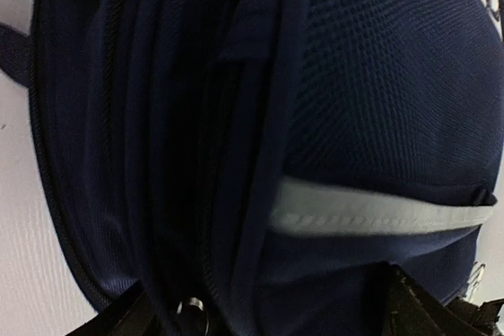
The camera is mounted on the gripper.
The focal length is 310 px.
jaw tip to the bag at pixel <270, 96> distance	0.066 metres
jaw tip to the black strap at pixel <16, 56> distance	0.158 metres
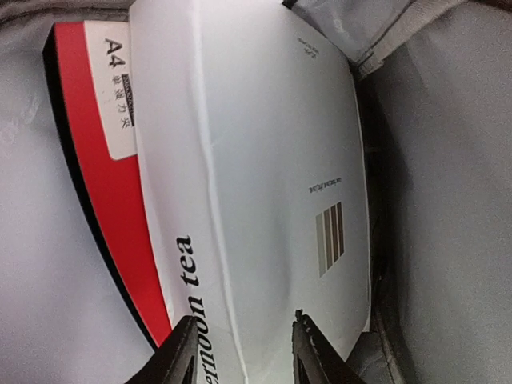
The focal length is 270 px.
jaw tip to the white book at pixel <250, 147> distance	0.065 metres
